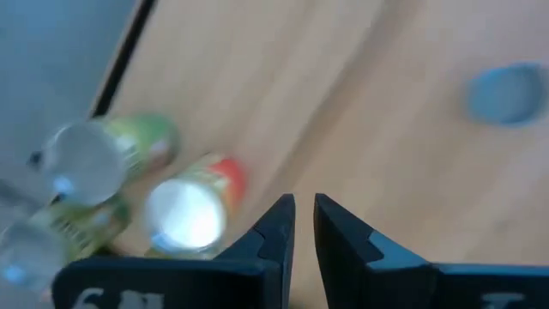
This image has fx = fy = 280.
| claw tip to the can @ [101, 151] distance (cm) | 18 |
